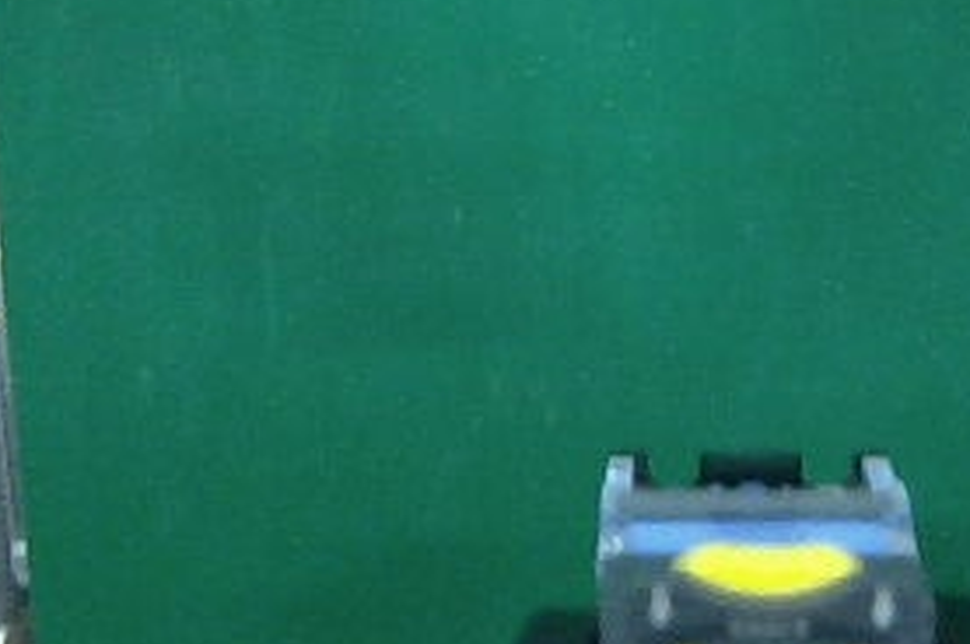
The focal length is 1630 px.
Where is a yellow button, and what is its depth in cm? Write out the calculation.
Pixel: (744, 568)
Opposite edges: (677, 570), (859, 570)
Span in pixels = 859 - 677 = 182 px
Actual span ≈ 1.6 cm
Depth = focal length × actual span / span in pixels = 1630 × 1.6 / 182 = 14.3 cm
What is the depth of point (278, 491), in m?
0.208
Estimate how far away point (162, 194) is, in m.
0.200
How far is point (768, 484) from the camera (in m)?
0.168
